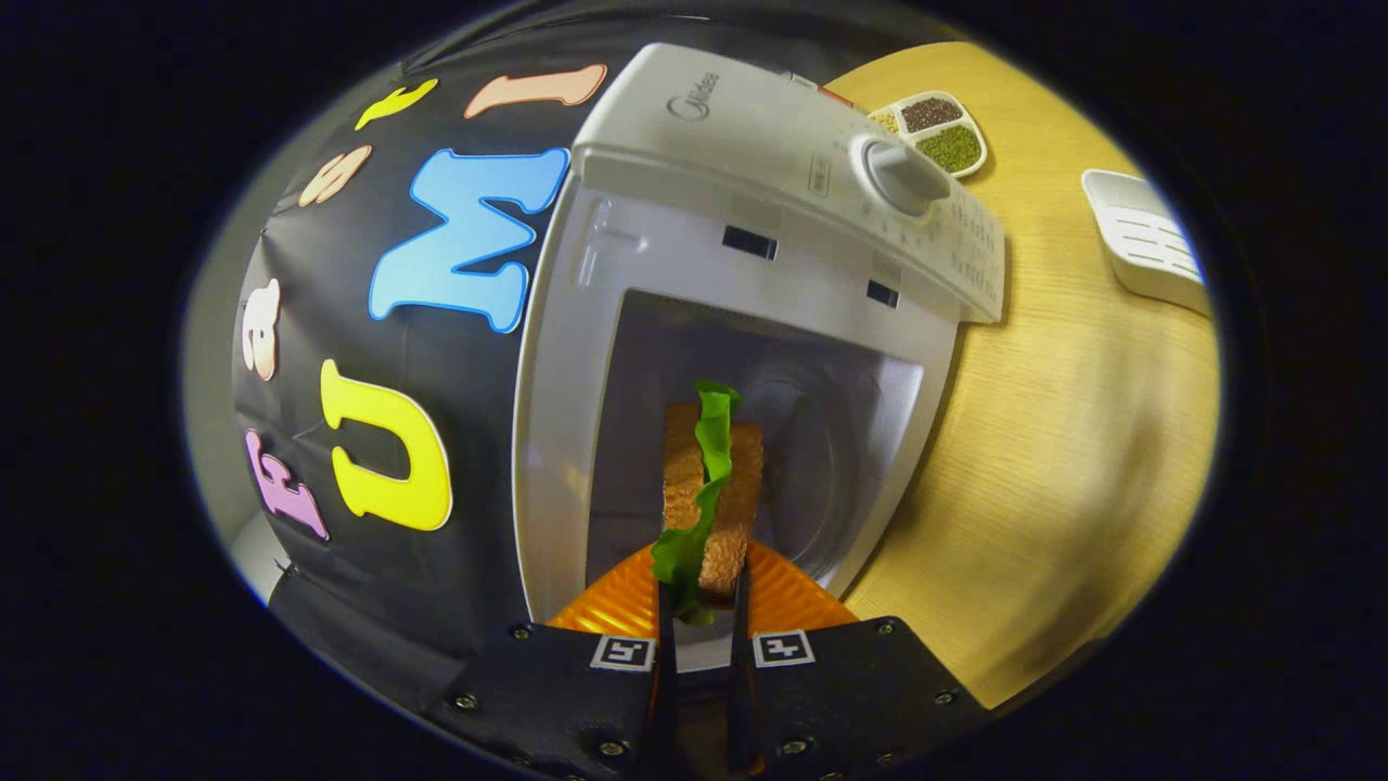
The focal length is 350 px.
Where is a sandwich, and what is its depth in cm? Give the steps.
Location: (710, 443)
Opposite edges: (664, 499), (756, 508)
Span in the image = √((756 - 664)² + (508 - 499)²) = 92 px
Physical span ≈ 3.2 cm
Distance from the camera = focal length × physical span / span in the image = 350 × 3.2 / 92 = 12.2 cm
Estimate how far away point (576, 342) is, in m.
0.108
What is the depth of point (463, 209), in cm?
36.2
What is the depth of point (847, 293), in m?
0.136
